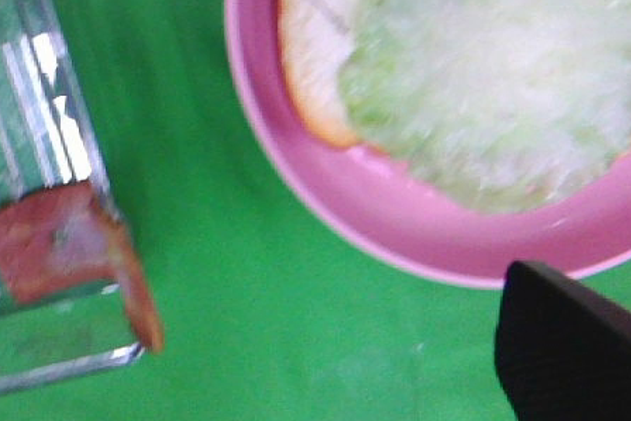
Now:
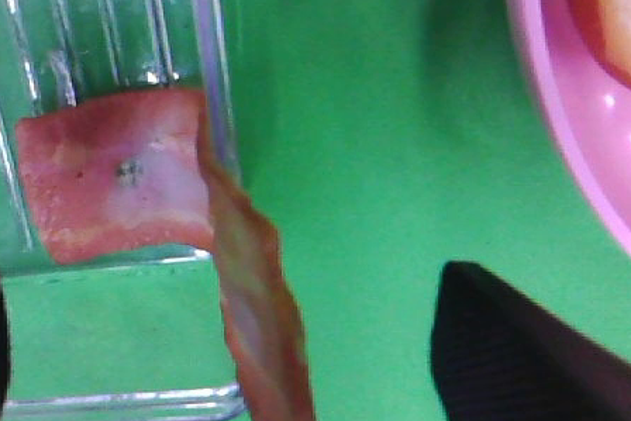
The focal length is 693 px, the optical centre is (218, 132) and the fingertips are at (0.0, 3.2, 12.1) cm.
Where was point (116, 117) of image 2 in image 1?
[46, 204]
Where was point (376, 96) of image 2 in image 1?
[204, 172]
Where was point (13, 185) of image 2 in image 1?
out of view
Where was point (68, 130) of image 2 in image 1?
[17, 216]
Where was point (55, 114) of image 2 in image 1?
[8, 208]
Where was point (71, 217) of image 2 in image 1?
[25, 272]
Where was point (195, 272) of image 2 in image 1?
[109, 296]
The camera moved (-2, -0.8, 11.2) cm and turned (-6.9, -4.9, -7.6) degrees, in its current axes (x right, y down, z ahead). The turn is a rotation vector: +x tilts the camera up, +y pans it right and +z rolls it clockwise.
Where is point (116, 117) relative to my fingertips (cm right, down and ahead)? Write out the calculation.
In image 1: (46, 204)
Lens distortion: small, but there's too little parallax to triangulate reliably
Depth by eye ~ 16.7 cm
Right of the camera = (x - centre x) * depth / focal length = (116 - 218) * 16.7 / 693 = -2.5 cm
Down from the camera = (y - centre y) * depth / focal length = (117 - 132) * 16.7 / 693 = -0.4 cm
Offset = (right, down, depth) - fingertips = (-2.5, -0.4, 16.7) - (0.0, 3.2, 12.1) = (-2.5, -3.6, 4.6) cm
Between the fingers? no
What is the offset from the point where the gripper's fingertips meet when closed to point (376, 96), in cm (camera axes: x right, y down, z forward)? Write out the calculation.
In image 1: (204, 172)
Lens distortion: small
With the camera's turn undone = (204, 172) rotated by (6.9, 4.9, 7.6) degrees = (264, 90)
Disparity in x = 264 - 376 = -112 px
Pixels from centre = 264 - 218 = 46 px
Depth = (focal length * move right - pixels from centre * move ahead) / disparity = (693 * (-2) - 46 * 11.2) / (-112) = (-1386 - 515.2) / (-112) = -1901.2 / (-112) = 17.0 cm
Right of the camera = (x - centre x) * depth / focal length = (376 - 218) * 17.0 / 693 = 3.9 cm
Down from the camera = (y - centre y) * depth / focal length = (96 - 132) * 17.0 / 693 = -0.9 cm
Offset = (right, down, depth) - fingertips = (3.9, -0.9, 17.0) - (0.0, 3.2, 12.1) = (3.9, -4.1, 4.9) cm
Between the fingers? no
